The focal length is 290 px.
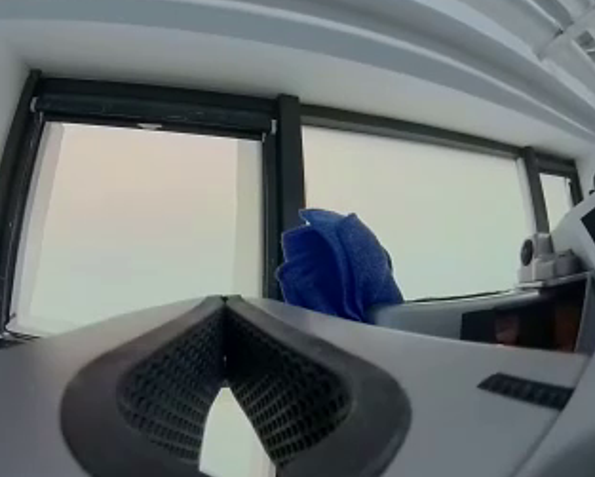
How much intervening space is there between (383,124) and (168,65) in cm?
91.3

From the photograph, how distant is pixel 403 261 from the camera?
1223 mm

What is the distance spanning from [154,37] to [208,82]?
270 mm

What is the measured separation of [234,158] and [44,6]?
77.9 cm

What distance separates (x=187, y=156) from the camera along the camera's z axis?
2.953 feet

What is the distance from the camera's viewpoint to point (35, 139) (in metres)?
0.62

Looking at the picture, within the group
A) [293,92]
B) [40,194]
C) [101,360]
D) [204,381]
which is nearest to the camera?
[101,360]

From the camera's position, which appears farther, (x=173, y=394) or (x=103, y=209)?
(x=103, y=209)

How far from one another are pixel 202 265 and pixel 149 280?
0.575 feet

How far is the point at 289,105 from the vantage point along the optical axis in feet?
3.11

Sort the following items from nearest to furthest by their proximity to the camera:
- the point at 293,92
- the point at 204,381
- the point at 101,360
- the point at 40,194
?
the point at 101,360
the point at 204,381
the point at 40,194
the point at 293,92

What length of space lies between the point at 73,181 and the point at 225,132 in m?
0.54

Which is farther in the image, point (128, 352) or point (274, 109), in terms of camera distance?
point (274, 109)

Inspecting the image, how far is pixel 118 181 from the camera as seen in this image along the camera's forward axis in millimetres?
799

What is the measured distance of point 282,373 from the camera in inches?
3.38

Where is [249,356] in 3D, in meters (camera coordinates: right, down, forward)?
(-0.015, 0.040, 0.098)

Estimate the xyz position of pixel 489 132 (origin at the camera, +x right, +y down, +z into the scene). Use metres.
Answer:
(1.070, -0.504, 1.425)

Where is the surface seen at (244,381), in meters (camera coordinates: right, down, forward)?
(-0.017, 0.052, 0.104)

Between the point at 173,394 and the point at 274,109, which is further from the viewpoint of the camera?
the point at 274,109

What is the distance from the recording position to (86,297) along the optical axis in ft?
2.45

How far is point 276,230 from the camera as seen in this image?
36.42 inches

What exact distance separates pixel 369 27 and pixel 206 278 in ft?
3.25

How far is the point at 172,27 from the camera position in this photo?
541mm
